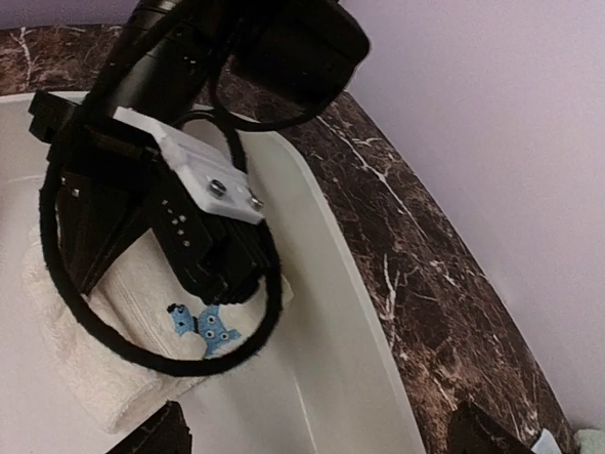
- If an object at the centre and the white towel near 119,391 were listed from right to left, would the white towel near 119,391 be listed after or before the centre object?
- after
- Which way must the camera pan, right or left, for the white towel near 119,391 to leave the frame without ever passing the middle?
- right
